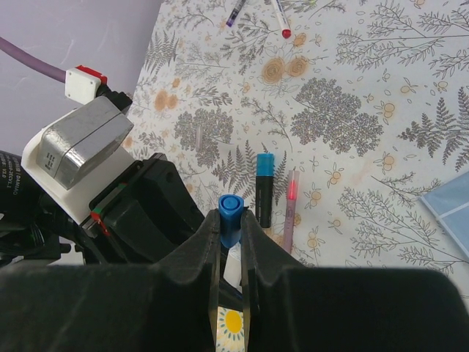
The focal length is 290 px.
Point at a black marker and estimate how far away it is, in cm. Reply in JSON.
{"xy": [264, 177], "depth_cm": 40.4}
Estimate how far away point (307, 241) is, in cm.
37.3
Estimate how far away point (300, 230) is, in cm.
38.0
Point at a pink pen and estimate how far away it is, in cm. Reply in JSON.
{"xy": [294, 175], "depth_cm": 38.7}
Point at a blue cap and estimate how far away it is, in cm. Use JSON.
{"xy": [264, 159], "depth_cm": 40.7}
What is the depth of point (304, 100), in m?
0.39
